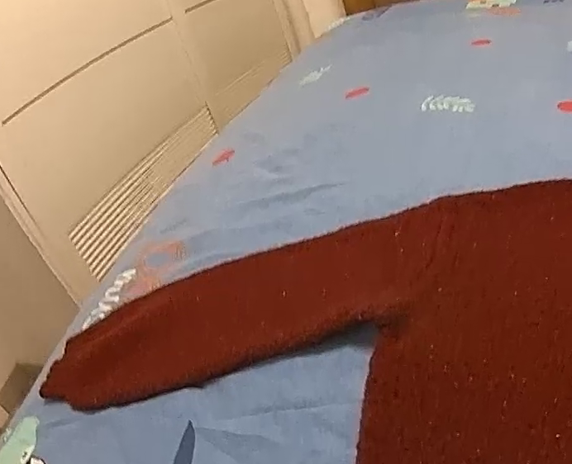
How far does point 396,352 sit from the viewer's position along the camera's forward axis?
345 millimetres

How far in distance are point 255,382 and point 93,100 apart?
3.234 ft

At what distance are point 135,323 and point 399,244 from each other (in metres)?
0.296

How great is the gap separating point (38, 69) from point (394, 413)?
106.5 centimetres

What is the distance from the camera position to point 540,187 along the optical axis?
17.57 inches

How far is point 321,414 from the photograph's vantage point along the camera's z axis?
347mm

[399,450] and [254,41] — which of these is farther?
[254,41]

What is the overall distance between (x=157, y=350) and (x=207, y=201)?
0.302 metres

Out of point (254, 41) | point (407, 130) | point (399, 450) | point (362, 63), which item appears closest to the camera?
point (399, 450)

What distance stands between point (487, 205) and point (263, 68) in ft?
5.012

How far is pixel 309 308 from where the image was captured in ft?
1.406

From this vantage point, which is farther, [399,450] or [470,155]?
[470,155]

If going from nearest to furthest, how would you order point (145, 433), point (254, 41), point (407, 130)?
point (145, 433), point (407, 130), point (254, 41)

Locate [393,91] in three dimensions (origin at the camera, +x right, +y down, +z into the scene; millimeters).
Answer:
(173, -250, 851)

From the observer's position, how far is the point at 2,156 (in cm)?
93.2

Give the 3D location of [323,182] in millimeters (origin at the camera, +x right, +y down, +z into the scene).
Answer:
(46, -64, 650)

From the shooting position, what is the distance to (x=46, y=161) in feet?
3.390

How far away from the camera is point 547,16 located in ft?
3.535

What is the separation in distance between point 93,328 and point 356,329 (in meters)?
0.352

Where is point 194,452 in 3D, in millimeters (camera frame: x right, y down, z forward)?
(-79, 168, 374)

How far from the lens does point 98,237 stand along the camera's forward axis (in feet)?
3.795

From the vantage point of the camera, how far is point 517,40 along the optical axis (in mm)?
945

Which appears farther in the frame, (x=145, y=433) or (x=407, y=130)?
(x=407, y=130)
